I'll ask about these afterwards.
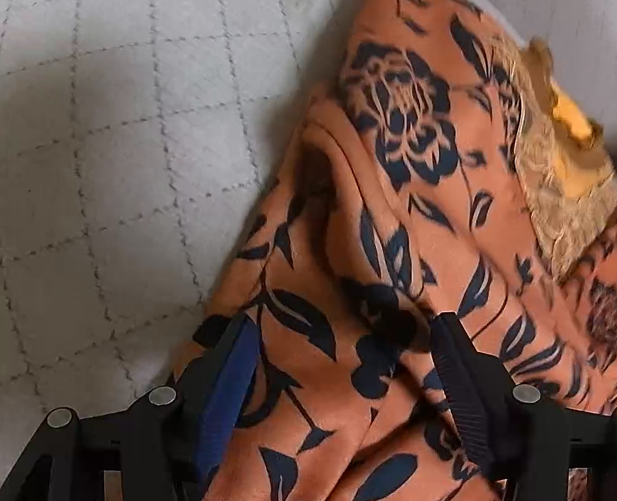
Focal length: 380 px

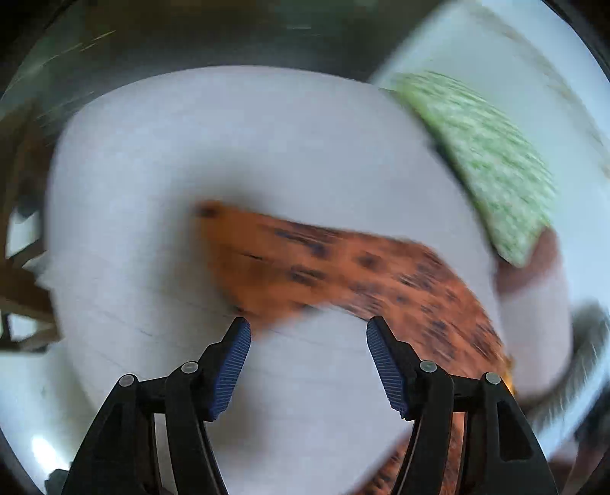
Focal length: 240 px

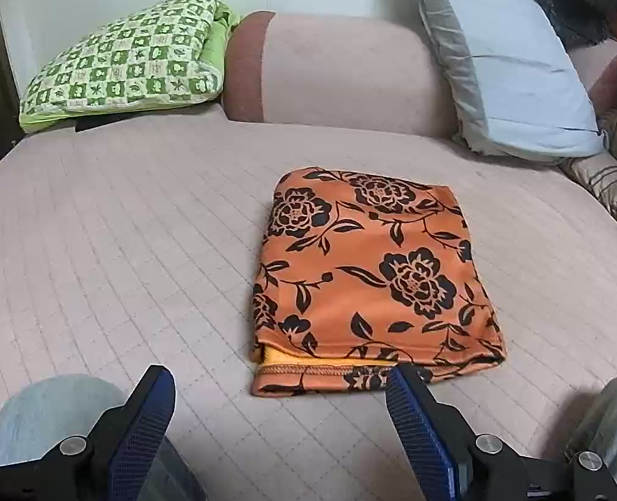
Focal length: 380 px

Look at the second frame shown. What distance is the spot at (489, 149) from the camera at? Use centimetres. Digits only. 41.1
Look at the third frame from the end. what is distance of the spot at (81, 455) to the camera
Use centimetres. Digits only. 6.1
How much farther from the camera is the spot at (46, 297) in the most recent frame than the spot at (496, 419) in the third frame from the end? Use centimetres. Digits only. 31.9
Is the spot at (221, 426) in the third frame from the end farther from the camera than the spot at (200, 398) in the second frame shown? yep
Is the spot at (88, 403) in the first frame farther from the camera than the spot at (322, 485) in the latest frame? nope
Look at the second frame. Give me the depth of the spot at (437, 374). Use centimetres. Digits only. 6.3
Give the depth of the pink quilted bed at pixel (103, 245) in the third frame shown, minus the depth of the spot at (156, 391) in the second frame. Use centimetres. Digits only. 40.9
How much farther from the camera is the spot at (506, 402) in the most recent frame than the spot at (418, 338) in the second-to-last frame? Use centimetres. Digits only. 5.9
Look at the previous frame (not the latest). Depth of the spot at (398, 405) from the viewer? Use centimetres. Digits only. 6.5
